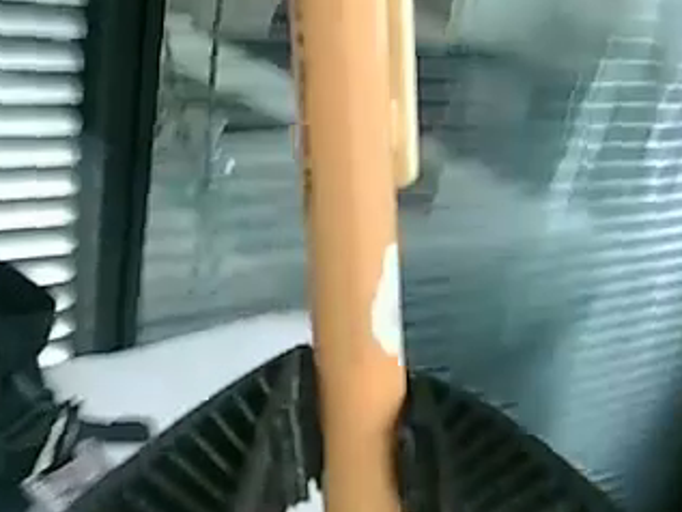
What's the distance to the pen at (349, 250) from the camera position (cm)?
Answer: 12.5 centimeters.
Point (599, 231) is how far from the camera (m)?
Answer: Depth: 1.171 meters.
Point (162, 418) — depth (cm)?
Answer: It's 68.6 centimeters away.
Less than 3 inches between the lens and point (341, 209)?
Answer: No
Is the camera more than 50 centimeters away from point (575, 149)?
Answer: Yes
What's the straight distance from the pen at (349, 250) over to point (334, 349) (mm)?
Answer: Roughly 14 millimeters.
